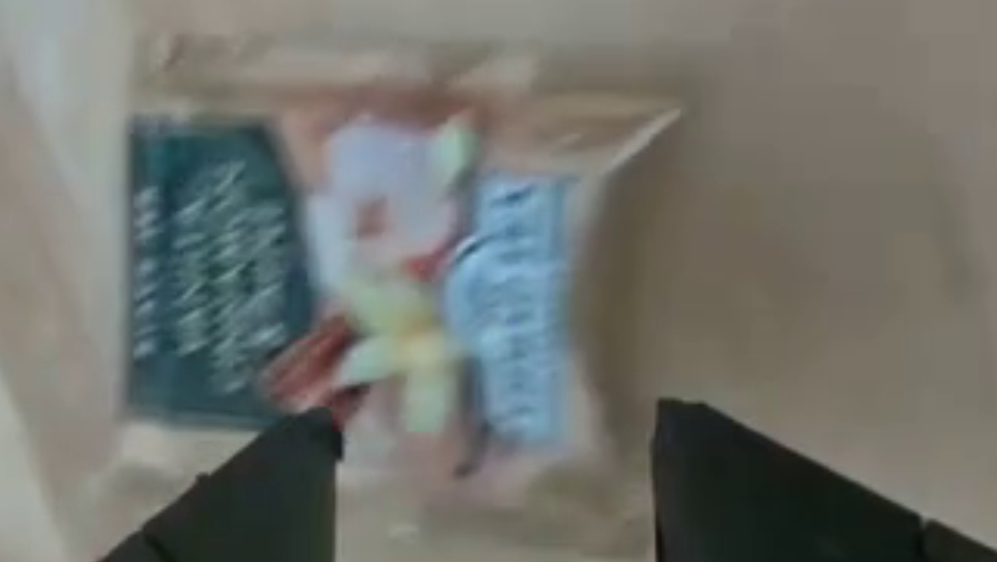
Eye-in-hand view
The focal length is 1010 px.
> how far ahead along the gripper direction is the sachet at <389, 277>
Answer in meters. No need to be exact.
around 0.02 m
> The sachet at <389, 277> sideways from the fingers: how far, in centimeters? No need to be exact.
left: 1 cm
